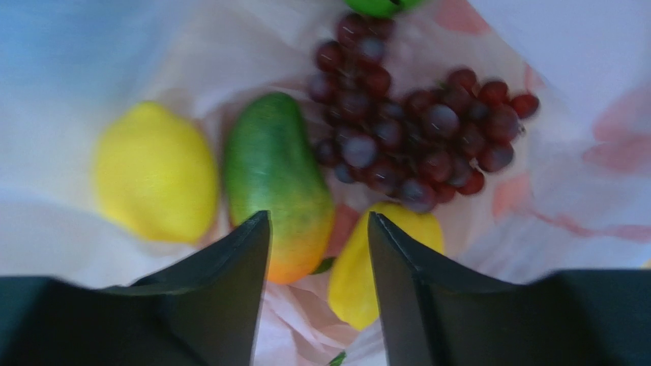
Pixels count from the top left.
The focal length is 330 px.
Question: From where this photo was taken, how far away is the surface at (287,151)?
Answer: Somewhere near 19.4 centimetres.

Question: From where this photo was taken, how far away is the mango at pixel (275,183)?
Answer: Somewhere near 19.0 centimetres.

Question: From where this photo was taken, how far away is the surface at (447,71)?
Answer: Somewhere near 23.5 centimetres.

Question: From where this photo was taken, how far away is the lemon at pixel (156,171)?
Answer: Somewhere near 18.0 centimetres.

Question: From where this photo was taken, how far away is the surface at (188,27)?
Answer: Somewhere near 20.8 centimetres.

Question: From where this photo was taken, how far away is the surface at (301,236)?
Answer: Somewhere near 19.7 centimetres.

Question: Which is nearer to the camera, would you say: the surface at (142,188) or the surface at (19,120)?
Answer: That's the surface at (142,188).

Question: From where this photo was taken, how far away is the surface at (28,233)?
Answer: Roughly 22.1 centimetres from the viewpoint.

